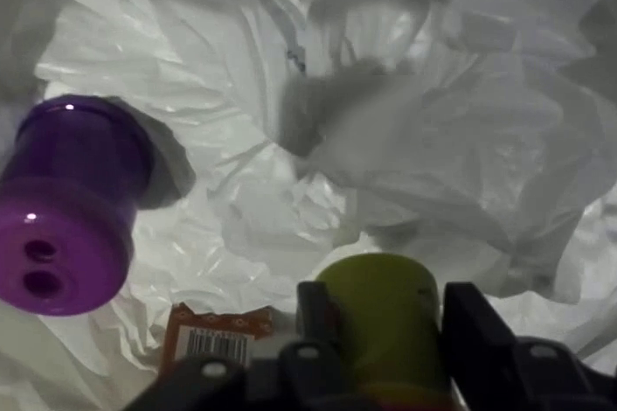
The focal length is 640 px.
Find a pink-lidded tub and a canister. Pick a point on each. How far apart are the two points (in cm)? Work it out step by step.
Pink-lidded tub: at (392, 355), depth ~ 15.0 cm
Canister: at (60, 206), depth ~ 17.2 cm
Gap across the image ~ 9.2 cm
Depth gap = 17.2 - 15.0 = 2.2 cm
Distance = sqrt(gap across the image**2 + depth gap**2) = sqrt(9.2**2 + 2.2**2) = 9.5 cm
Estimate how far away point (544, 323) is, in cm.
24.0
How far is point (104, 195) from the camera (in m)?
0.186
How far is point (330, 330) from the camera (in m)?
0.139
